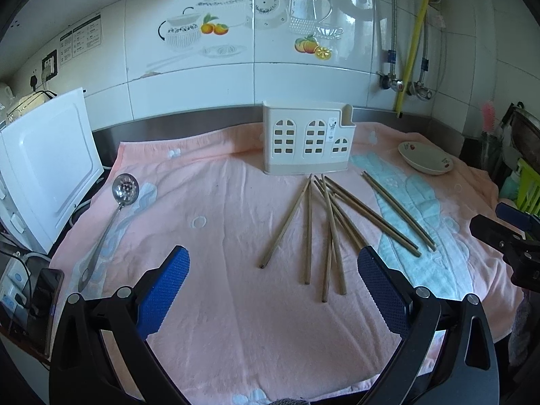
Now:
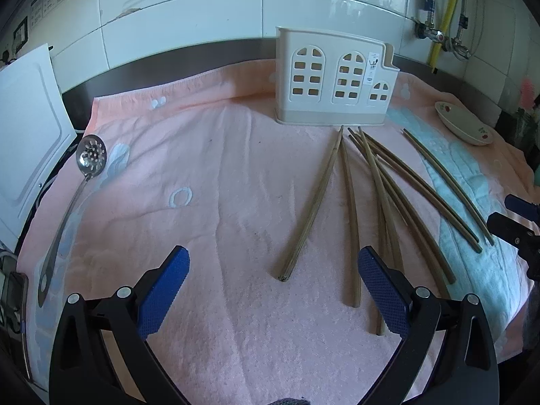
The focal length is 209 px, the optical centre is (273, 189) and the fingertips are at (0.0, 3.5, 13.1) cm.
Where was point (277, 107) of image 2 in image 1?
[264, 162]
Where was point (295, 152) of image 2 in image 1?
[275, 194]
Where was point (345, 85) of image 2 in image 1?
[312, 144]
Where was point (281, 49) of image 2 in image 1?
[265, 119]
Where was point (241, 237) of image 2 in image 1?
[238, 245]
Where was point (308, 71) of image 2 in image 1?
[284, 136]
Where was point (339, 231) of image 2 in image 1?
[299, 242]
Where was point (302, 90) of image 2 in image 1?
[281, 149]
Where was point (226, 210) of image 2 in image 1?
[228, 230]
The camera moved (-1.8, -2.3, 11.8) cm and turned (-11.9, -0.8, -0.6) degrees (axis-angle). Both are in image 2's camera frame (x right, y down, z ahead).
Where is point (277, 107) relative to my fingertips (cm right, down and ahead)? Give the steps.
Same point in image 1: (264, 162)
Lens distortion: small
Corrected for the turn = (264, 162) rotated by (11.9, 0.8, 0.6) degrees = (267, 116)
Parallax in x = 267 - 277 = -10 px
Pixels from centre = 267 - 273 = -6 px
Depth = (focal length * move right - pixels from centre * move ahead) / parallax = (209 * (-1.8) - (-6) * 11.8) / (-10) = (-376.2 - (-70.8)) / (-10) = -305.4 / (-10) = 30.5 cm
Right of the camera: about 0.6 cm
Down from the camera: about -12.5 cm
From the fingertips = (right, down, depth) - fingertips = (0.6, -12.5, 30.5) - (0.0, 3.5, 13.1) = (0.6, -16.0, 17.4) cm
Is that point where the fingertips would close? no
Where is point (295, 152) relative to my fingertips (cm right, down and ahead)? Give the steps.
Same point in image 1: (275, 194)
Lens distortion: small
Corrected for the turn = (275, 194) rotated by (11.9, 0.8, 0.6) degrees = (278, 150)
Parallax in x = 278 - 295 = -17 px
Pixels from centre = 278 - 273 = 5 px
Depth = (focal length * move right - pixels from centre * move ahead) / parallax = (209 * (-1.8) - 5 * 11.8) / (-17) = (-376.2 - 59) / (-17) = -435.2 / (-17) = 25.6 cm
Right of the camera = (x - centre x) * depth / focal length = (295 - 273) * 25.6 / 209 = 2.7 cm
Down from the camera = (y - centre y) * depth / focal length = (152 - 189) * 25.6 / 209 = -4.5 cm
From the fingertips = (right, down, depth) - fingertips = (2.7, -4.5, 25.6) - (0.0, 3.5, 13.1) = (2.7, -8.0, 12.5) cm
Is that point where the fingertips would close? no
